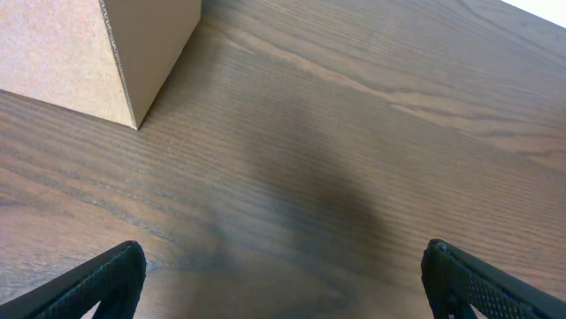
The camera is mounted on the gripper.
Please tell me the depth of the box at (91, 50) as seen from the camera. Roughly is fine.
Answer:
about 0.14 meters
Left/right offset of the box at (91, 50) with respect to the end effector? Roughly is fine.
Answer:
0.09 meters to the left
in my own camera frame should I move up or down so I'm pointing straight at the box at (91, 50)
Answer:
up
